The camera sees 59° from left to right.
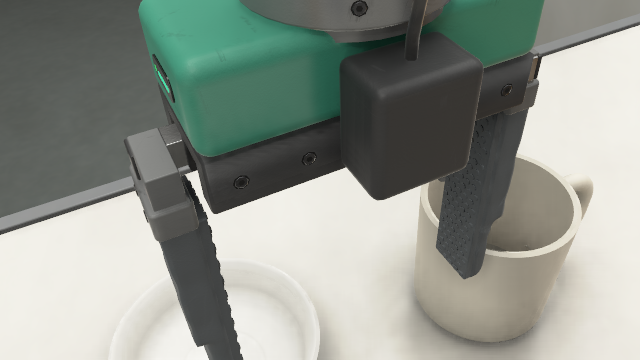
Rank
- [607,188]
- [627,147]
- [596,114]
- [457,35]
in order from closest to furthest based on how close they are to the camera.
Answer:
[457,35]
[607,188]
[627,147]
[596,114]

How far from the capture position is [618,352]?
34.3 cm

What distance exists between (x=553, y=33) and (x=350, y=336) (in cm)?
174.4

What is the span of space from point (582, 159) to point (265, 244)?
272mm

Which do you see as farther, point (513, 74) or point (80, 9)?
point (80, 9)

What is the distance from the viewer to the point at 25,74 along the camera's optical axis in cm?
220.5

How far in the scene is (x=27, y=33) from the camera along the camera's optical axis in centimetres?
246.0

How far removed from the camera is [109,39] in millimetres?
2392

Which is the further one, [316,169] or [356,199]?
[356,199]

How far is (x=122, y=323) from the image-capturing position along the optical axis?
0.325 metres

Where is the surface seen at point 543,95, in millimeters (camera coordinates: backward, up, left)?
(-545, 81, -213)

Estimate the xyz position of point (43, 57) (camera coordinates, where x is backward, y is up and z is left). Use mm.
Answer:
(-2299, 493, 1114)

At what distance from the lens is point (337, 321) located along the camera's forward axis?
36.6 centimetres

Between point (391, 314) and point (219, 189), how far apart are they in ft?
0.791

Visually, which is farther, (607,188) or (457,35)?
(607,188)

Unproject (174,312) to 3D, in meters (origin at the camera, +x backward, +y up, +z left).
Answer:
(-0.354, -0.082, 0.090)

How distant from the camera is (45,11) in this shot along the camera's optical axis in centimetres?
261.6

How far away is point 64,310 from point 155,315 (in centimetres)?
7.9

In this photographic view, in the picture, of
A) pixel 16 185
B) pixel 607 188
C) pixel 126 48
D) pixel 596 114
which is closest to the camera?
pixel 607 188

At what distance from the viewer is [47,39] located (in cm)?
241.2

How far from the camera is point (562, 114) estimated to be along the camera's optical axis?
1.712 ft

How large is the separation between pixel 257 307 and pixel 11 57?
93.07 inches

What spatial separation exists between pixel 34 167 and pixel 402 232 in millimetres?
1664
